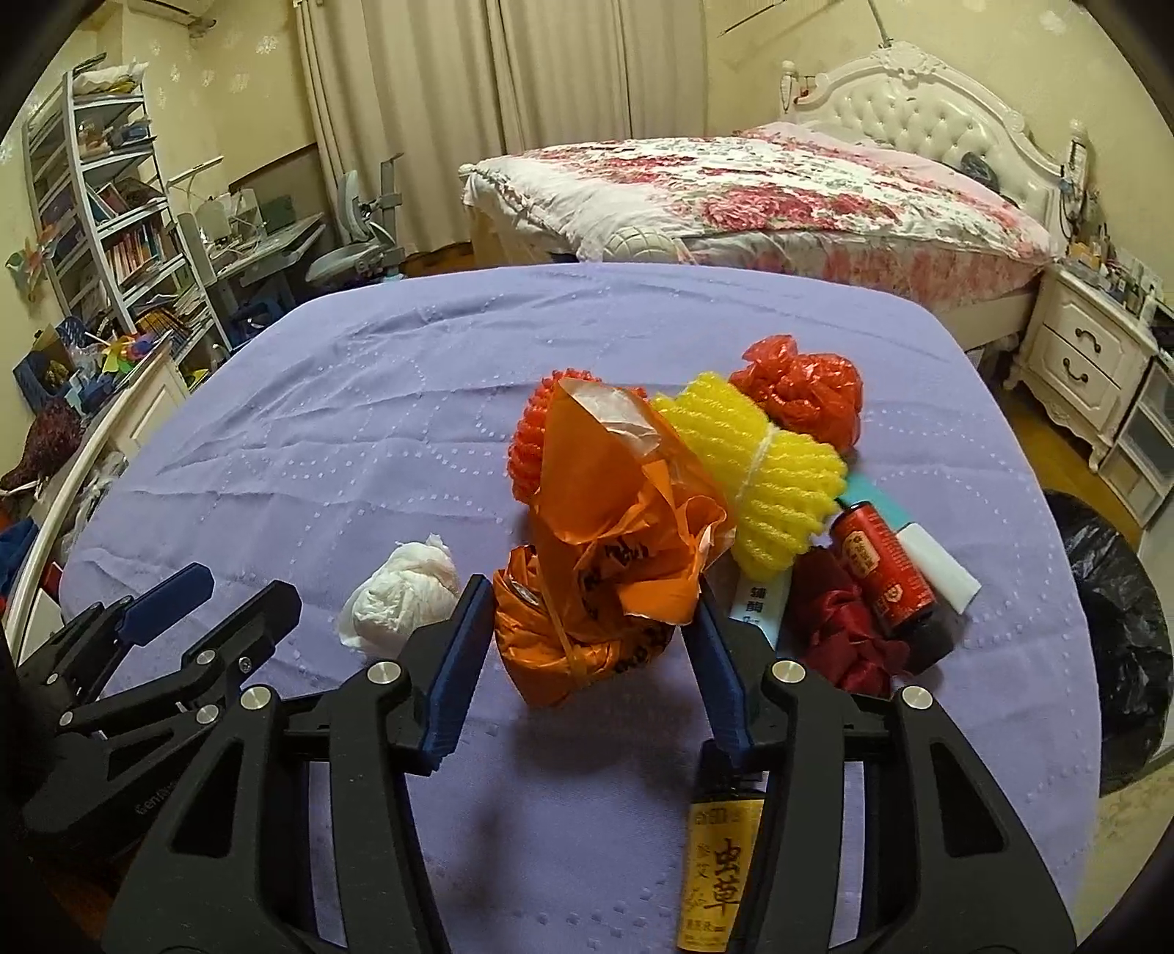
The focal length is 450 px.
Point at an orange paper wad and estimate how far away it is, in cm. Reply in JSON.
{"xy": [629, 518], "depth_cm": 10.3}
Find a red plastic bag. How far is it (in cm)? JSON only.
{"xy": [813, 395], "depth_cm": 18.8}
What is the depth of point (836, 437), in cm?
18.6
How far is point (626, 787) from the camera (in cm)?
11.9
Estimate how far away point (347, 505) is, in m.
0.217
